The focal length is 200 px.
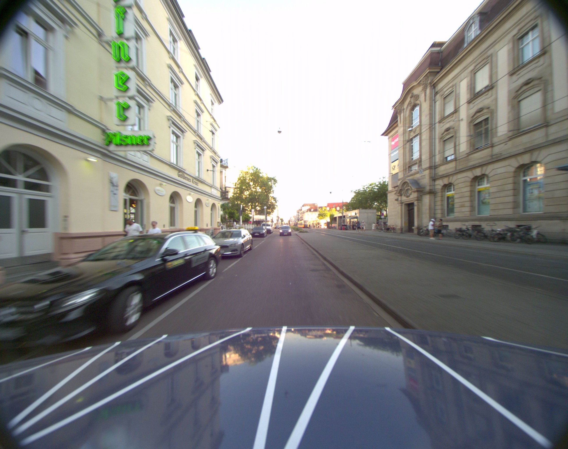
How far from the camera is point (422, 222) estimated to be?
77.2ft

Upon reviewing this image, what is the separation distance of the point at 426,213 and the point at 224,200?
23205 mm

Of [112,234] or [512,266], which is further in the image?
[112,234]

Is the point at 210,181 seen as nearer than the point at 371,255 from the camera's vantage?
No

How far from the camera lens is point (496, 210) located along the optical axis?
15.9 m

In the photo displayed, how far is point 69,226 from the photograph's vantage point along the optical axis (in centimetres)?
672

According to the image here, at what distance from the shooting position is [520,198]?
14583mm

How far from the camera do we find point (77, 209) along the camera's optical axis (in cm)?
698

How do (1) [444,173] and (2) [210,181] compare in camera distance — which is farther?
(1) [444,173]

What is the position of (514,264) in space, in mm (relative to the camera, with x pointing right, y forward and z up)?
(8468, 7376, -1410)

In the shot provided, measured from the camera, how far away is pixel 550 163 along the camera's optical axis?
41.3 feet

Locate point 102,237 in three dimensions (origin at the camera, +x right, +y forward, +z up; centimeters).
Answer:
(-720, 786, -43)

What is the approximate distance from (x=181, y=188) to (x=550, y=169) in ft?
79.4

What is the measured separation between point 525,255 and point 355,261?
7.95m

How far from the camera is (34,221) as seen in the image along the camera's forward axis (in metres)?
6.25

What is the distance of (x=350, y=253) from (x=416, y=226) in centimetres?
1860

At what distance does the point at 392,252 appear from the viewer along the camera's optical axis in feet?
35.2

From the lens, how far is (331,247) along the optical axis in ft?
42.0

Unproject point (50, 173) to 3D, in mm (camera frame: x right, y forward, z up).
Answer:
(-7542, 6420, 1726)

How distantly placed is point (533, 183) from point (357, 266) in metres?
17.2

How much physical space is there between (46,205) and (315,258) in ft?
32.9

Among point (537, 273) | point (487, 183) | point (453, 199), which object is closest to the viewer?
point (537, 273)

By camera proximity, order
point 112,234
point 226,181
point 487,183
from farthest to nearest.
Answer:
point 226,181 > point 487,183 > point 112,234
